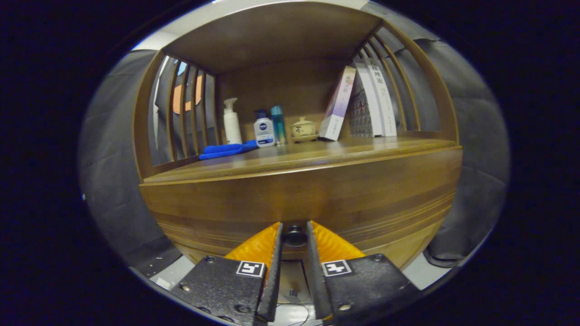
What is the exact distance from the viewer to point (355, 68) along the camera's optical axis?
0.27 metres

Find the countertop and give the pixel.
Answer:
[317, 156]

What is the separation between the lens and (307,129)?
15.12 inches

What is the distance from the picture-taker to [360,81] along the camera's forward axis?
0.916 feet

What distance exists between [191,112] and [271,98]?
0.874ft

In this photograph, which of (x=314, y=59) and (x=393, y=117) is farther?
(x=314, y=59)

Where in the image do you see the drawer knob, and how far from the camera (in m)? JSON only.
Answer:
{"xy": [295, 236], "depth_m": 0.110}

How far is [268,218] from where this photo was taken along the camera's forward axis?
127 millimetres

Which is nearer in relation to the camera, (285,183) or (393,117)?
(285,183)

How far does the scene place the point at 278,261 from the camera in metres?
0.07

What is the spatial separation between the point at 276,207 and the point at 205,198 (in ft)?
0.24

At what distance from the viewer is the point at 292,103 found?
444 mm

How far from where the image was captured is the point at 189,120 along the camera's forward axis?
314 millimetres

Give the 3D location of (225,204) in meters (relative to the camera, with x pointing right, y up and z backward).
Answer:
(-0.066, -0.044, -0.125)

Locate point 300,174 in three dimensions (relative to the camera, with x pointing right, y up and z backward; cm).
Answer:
(0.5, -1.0, -11.7)

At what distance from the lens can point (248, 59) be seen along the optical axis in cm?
36.1

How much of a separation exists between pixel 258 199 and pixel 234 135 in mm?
334

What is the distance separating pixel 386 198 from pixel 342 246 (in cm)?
7.2

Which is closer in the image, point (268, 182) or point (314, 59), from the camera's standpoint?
point (268, 182)
